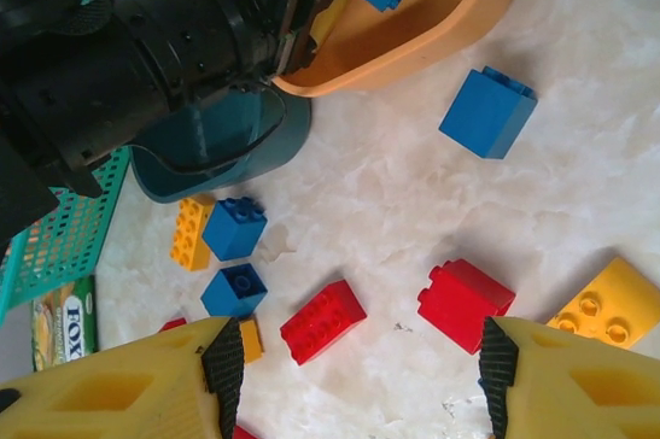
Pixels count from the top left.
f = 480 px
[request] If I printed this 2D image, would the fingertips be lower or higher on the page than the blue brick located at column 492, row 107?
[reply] The fingertips are lower in the 2D image.
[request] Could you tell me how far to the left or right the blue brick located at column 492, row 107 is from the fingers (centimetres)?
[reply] Just about 7.0 centimetres right.
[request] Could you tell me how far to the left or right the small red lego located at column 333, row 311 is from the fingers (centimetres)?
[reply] Just about 1.8 centimetres left.
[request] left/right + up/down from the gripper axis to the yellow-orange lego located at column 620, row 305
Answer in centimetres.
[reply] You'd move 12.4 centimetres right and 8.7 centimetres down.
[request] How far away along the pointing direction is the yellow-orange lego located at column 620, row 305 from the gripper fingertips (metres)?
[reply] 0.102 metres from the fingertips.
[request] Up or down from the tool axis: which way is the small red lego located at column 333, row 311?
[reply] It's down in the gripper's frame.
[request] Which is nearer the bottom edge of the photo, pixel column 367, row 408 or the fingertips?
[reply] Pixel column 367, row 408 is closer to the bottom edge than the fingertips.
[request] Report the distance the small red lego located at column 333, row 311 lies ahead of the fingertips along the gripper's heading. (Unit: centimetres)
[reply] Close to 17.9 centimetres.
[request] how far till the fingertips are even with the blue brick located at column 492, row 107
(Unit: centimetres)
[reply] Still 16.7 centimetres.
